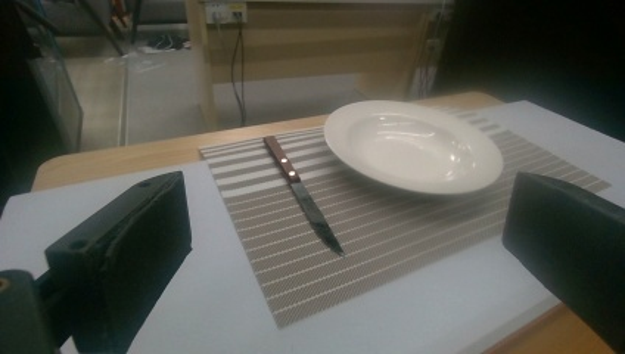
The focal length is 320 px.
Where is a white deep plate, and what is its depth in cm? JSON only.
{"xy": [411, 146], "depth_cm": 43.4}
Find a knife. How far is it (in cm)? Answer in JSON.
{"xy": [302, 193], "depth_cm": 34.2}
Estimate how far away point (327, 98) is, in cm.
227.2
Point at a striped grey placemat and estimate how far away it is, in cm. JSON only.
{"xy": [391, 221], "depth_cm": 32.4}
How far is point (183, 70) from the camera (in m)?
2.556
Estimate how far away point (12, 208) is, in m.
0.300
